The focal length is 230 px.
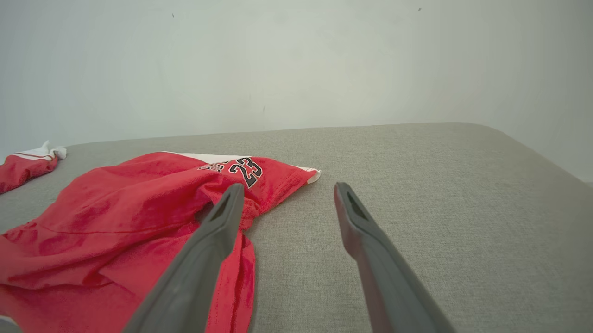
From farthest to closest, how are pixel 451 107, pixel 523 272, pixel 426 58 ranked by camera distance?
pixel 451 107 → pixel 426 58 → pixel 523 272

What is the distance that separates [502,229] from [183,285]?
0.873 ft

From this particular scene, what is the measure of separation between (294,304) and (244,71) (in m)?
0.57

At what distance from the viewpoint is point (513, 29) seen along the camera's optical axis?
1.528 ft

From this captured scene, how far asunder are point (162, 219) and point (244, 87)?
48.7 centimetres

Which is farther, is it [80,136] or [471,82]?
[80,136]

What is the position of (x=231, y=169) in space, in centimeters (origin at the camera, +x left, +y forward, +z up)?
(6.6, 22.8, 1.5)

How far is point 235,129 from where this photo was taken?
66.5cm

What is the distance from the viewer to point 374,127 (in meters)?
0.44

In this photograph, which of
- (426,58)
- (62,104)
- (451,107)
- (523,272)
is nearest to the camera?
(523,272)

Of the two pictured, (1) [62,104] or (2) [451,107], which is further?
(1) [62,104]

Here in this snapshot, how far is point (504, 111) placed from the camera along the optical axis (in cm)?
55.6

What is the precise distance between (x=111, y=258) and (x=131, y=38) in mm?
629

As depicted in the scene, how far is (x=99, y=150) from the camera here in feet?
1.50

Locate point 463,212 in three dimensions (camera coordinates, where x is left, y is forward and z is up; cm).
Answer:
(-17.0, 22.6, -2.9)

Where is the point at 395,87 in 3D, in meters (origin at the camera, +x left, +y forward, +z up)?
(-0.248, 0.559, 0.243)

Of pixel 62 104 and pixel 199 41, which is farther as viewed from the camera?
pixel 62 104

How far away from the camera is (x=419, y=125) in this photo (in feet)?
1.48

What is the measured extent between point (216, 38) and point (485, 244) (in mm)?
650

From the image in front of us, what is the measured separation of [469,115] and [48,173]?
0.93 meters

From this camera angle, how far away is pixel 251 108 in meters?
0.63

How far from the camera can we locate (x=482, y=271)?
0.17m

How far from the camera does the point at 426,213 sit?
9.00 inches
